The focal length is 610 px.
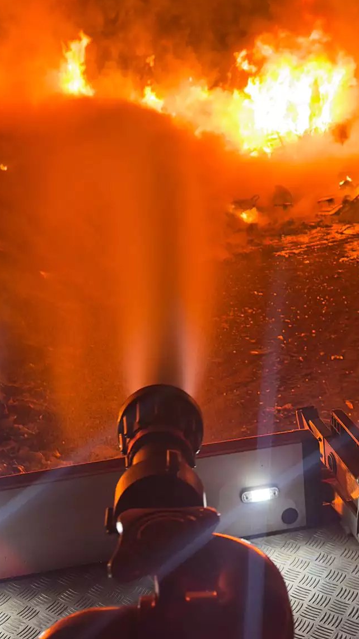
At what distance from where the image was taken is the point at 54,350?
19.1 feet

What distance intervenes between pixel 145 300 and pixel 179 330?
1.04 metres

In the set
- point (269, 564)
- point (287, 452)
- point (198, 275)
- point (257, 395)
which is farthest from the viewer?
point (198, 275)

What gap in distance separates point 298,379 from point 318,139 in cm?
304

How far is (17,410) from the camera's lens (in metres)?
5.40

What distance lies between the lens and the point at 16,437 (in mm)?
5201

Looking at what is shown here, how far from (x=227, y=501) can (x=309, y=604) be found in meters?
0.36

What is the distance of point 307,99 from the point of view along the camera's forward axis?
6.52 meters

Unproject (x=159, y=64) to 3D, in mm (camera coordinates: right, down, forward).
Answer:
(-206, -2683, 6089)

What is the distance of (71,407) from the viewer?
211 inches

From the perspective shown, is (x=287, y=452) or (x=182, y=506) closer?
(x=182, y=506)

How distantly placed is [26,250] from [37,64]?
194 centimetres

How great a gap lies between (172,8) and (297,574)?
5.49 m

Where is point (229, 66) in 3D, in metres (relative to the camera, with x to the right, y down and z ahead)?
(0.54, -2.69, 6.19)

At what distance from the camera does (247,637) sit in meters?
1.00

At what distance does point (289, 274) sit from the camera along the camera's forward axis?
6454 millimetres

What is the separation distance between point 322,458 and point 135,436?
1.12 m

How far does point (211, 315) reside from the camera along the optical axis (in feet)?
19.7

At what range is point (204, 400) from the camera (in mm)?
5247

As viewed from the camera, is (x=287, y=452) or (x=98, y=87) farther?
(x=98, y=87)

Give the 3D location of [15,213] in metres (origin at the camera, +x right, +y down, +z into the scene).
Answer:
(-1.73, -1.13, 6.34)

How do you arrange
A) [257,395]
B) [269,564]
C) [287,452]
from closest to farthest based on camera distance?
[269,564] → [287,452] → [257,395]

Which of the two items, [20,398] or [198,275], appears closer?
[20,398]
